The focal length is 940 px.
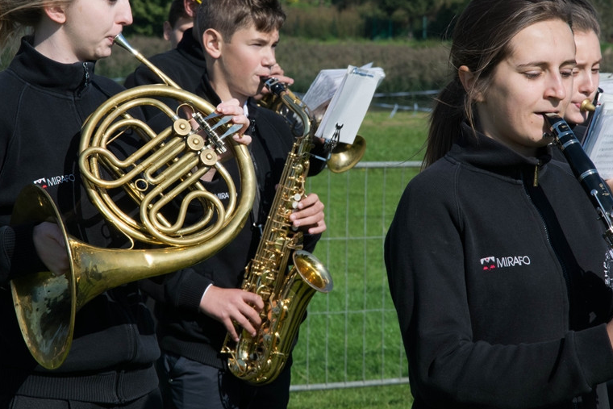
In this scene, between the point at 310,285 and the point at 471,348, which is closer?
the point at 471,348

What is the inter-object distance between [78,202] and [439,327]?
1.05 metres

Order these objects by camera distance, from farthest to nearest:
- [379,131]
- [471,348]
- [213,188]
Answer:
[379,131], [213,188], [471,348]

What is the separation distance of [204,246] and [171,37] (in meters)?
3.06

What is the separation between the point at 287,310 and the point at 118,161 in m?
1.17

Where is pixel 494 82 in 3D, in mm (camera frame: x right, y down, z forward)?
(454, -295, 2260)

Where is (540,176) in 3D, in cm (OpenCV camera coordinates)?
(59, -7, 235)

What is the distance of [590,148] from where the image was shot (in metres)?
2.51

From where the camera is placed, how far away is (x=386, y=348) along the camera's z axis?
6.46 metres

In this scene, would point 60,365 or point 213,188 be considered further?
point 213,188

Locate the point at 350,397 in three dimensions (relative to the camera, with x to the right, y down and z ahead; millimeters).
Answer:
(270, 1182, 5778)

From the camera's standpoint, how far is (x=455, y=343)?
2.03 m

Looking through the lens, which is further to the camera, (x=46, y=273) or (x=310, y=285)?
(x=310, y=285)

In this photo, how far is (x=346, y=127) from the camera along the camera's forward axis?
336 cm

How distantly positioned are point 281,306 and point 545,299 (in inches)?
55.0

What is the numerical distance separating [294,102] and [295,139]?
0.57ft

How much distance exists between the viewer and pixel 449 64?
2.48 metres

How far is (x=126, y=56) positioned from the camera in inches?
1287

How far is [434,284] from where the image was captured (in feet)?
6.80

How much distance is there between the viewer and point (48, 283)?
2359 mm

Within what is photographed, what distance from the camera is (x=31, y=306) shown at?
2339mm

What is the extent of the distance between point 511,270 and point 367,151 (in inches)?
560

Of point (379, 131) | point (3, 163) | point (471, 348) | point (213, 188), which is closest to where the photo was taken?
point (471, 348)
